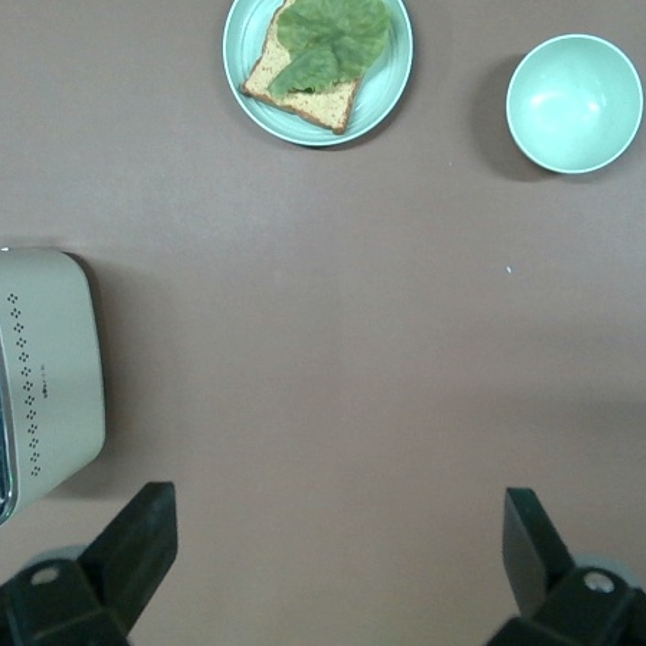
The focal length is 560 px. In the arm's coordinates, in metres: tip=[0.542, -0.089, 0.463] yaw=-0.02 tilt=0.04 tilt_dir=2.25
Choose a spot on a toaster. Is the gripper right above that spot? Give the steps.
Toaster: at (7, 419)
Where the gripper would land: (377, 337)
Offset right in the picture: about -0.315 m
Offset up in the picture: about -0.047 m
Picture right, in the arm's axes = (cos(yaw), sin(yaw)) = (cos(-0.02), sin(-0.02)) = (1.000, -0.020)
Picture up, in the arm's axes = (-sin(yaw), cos(yaw)) = (0.020, 1.000)
Move = offset right * picture right + offset up * picture up = -0.315 * (1.000, -0.020) + (-0.047) * (0.020, 1.000) = (-0.316, -0.041) m
New position = tip + move = (0.542, -0.089) + (-0.316, -0.041) = (0.226, -0.130) m
Length of the move = sqrt((-0.316)^2 + (-0.041)^2) = 0.319 m
Lined up (within 0.02 m)? 0.319 >= 0.02, so no
